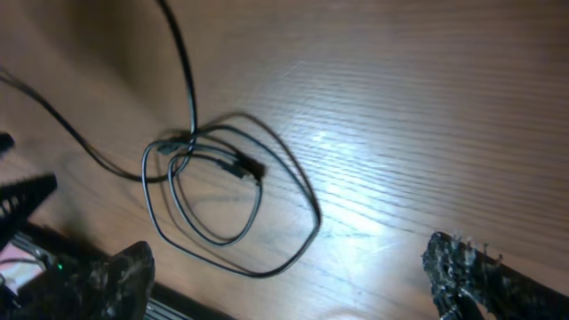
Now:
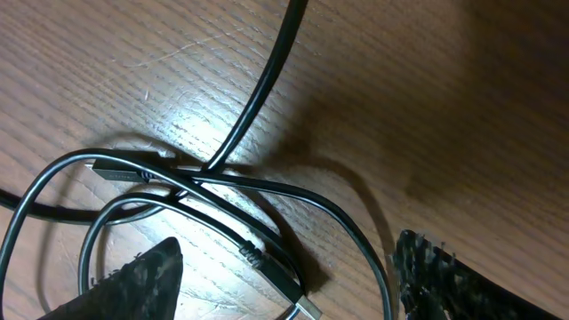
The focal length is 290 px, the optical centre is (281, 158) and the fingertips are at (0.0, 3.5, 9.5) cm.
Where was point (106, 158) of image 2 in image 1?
[158, 144]
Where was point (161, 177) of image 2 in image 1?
[176, 144]
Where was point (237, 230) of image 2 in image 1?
[216, 157]
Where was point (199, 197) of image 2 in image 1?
[196, 148]
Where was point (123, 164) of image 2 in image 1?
[164, 144]
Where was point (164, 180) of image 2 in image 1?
[178, 145]
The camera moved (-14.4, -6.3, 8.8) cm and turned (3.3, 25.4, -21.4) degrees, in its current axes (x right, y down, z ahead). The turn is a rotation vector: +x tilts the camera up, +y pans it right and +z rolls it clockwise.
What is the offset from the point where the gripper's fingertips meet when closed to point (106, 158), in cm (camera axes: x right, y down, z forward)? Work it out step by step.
Same point in image 1: (158, 144)
Lens distortion: small
Without the rotation = (158, 144) rotated by (-3.3, -25.4, 21.4) degrees = (-21, 69)
Disparity in x = -21 − 106 = -127 px
Pixels from centre = -21 − 281 = -302 px
Depth = (focal length × move right − pixels from centre × move ahead) / disparity = (290 × (-14.4) − (-302) × 8.8) / (-127) = (-4176 − (-2657.6)) / (-127) = -1518.4 / (-127) = 12.0 cm
Right of the camera ≈ -7.4 cm
Down from the camera ≈ 0.0 cm
Offset = (right, down, depth) − fingertips = (-7.4, 0.0, 12.0) − (0.0, 3.5, 9.5) = (-7.4, -3.5, 2.5) cm
Is that point where the fingertips would close? no
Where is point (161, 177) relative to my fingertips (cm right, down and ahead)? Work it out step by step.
Same point in image 1: (176, 144)
Lens distortion: small
Without the rotation = (176, 144) rotated by (-3.3, -25.4, 21.4) degrees = (9, 81)
Disparity in x = 9 − 161 = -152 px
Pixels from centre = 9 − 281 = -272 px
Depth = (focal length × move right − pixels from centre × move ahead) / disparity = (290 × (-14.4) − (-272) × 8.8) / (-152) = (-4176 − (-2393.6)) / (-152) = -1782.4 / (-152) = 11.7 cm
Right of the camera = (x − centre x) × depth / focal length = (161 − 281) × 11.7 / 290 = -4.8 cm
Down from the camera = (y − centre y) × depth / focal length = (177 − 158) × 11.7 / 290 = 0.8 cm
Offset = (right, down, depth) − fingertips = (-4.8, 0.8, 11.7) − (0.0, 3.5, 9.5) = (-4.8, -2.7, 2.2) cm
Is that point where the fingertips would close? no
